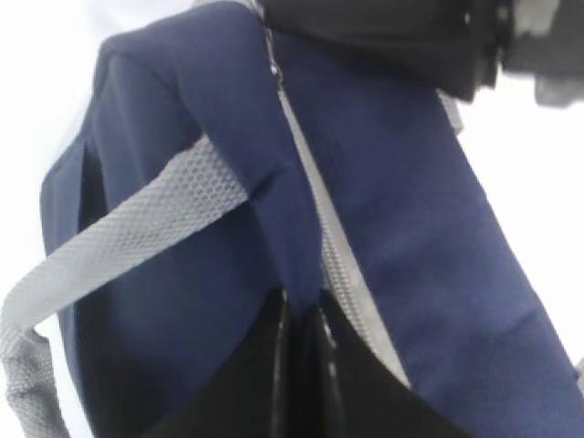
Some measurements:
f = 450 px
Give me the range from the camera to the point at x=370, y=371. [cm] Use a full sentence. The point at x=370, y=371 lies at roughly 7.9 centimeters from the camera.
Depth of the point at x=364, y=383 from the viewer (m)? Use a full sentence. In this image, the depth of the point at x=364, y=383 is roughly 0.075 meters.
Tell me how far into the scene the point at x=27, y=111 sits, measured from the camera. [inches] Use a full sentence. The point at x=27, y=111 has a depth from the camera of 11.3 inches.
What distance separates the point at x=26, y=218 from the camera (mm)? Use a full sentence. From where the picture was taken, the point at x=26, y=218 is about 277 millimeters away.
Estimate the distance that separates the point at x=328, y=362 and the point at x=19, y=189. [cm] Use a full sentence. A straight line from the point at x=328, y=362 to the point at x=19, y=189 would be 26.5 centimeters long.
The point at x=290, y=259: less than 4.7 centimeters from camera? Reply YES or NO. NO
